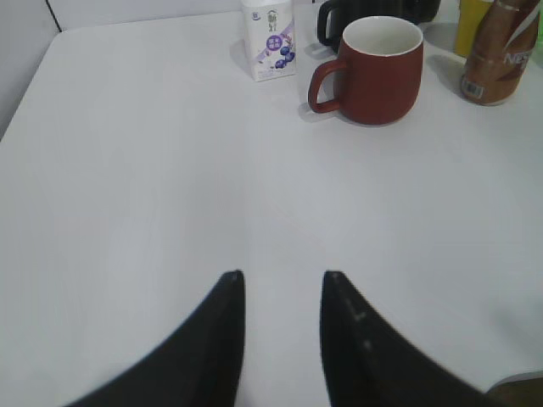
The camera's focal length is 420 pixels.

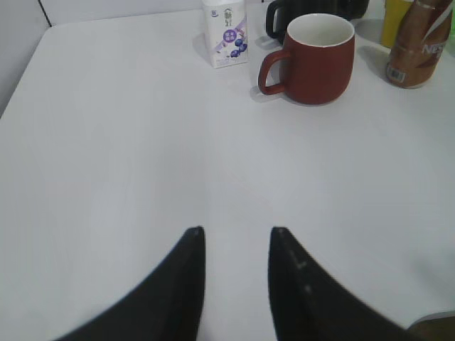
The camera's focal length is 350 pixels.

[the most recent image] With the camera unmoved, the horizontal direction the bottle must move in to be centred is left.
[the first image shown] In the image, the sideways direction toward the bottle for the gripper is right.
